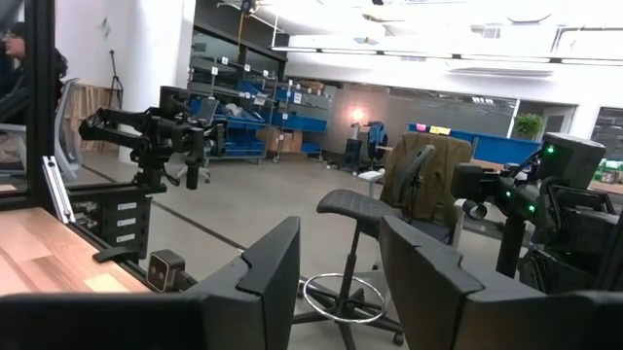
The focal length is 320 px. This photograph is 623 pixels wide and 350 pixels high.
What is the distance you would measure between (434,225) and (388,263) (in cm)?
166.3

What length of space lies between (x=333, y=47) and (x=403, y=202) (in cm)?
427.3

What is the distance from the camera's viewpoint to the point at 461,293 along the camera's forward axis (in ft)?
0.19

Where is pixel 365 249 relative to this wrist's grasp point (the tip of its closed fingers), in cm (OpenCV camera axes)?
(41.4, 56.5, 248.6)

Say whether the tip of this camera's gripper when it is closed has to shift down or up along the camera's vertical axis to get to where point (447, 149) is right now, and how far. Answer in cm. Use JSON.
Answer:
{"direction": "up", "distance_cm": 17.1}

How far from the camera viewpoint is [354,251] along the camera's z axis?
1580mm

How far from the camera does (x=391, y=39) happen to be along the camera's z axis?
486.3cm

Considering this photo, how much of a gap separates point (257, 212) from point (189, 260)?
1155 millimetres

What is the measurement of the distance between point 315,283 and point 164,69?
3.34m

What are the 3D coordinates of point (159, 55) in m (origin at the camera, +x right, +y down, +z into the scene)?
(-1.889, -1.497, 3.816)

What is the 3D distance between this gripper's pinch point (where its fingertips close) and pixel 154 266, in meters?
0.41

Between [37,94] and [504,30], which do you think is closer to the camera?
[37,94]

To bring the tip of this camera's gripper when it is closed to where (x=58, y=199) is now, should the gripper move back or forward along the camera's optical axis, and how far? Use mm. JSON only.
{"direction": "forward", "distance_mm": 513}

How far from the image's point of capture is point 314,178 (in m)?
5.00

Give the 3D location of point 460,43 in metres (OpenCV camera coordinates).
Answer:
(2.097, -1.932, 4.464)

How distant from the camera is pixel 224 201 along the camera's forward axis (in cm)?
333.0

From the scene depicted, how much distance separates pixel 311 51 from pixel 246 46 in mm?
1061

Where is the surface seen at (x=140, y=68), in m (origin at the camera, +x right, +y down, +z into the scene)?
(-2.057, -1.306, 3.710)

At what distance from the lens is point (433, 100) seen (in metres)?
4.84

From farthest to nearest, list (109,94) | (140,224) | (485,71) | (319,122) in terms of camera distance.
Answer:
(319,122) → (485,71) → (109,94) → (140,224)

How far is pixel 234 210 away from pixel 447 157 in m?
2.14

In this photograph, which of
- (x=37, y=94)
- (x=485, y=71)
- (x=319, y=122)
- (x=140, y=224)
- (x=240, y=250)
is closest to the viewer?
(x=37, y=94)

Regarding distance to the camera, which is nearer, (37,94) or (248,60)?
(37,94)

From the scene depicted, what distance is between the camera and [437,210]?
5.364 ft

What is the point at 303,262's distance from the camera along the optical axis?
2.29m

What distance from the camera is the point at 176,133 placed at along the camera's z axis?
0.77 metres

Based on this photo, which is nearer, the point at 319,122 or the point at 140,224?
the point at 140,224
